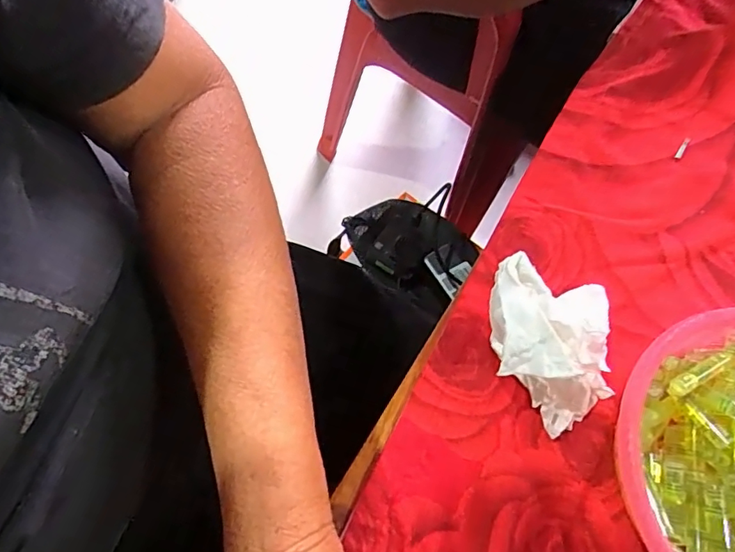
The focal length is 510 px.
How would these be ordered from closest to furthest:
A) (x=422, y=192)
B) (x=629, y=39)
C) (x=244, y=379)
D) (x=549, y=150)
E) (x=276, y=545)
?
(x=276, y=545)
(x=244, y=379)
(x=549, y=150)
(x=629, y=39)
(x=422, y=192)

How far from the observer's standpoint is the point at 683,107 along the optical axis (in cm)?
39.8

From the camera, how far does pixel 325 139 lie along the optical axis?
92.5cm

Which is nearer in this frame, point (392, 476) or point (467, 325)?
point (392, 476)

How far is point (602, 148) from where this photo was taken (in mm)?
379

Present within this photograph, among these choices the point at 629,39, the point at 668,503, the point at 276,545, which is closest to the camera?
the point at 276,545

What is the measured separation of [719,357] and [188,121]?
31.0 centimetres

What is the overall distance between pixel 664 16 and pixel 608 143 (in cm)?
15.6

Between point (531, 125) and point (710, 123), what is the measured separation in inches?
7.91

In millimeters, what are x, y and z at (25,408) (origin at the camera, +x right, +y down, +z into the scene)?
(-123, 47, 182)

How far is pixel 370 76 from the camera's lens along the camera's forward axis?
0.951 meters

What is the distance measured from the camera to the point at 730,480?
0.263 metres

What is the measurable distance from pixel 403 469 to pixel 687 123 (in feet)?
1.119

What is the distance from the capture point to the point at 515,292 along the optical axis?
0.264 meters

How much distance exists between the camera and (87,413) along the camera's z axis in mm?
226

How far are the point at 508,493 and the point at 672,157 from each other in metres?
0.276

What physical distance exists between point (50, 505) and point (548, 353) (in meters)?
0.241

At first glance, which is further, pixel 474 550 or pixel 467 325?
pixel 467 325

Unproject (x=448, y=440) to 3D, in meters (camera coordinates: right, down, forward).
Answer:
(0.047, 0.096, 0.295)

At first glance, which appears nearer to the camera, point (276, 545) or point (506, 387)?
point (276, 545)

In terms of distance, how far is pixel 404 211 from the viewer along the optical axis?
75.1 cm

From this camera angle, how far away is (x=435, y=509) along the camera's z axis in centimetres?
28.0

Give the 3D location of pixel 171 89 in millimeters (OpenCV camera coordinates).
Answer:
(-90, -86, 233)
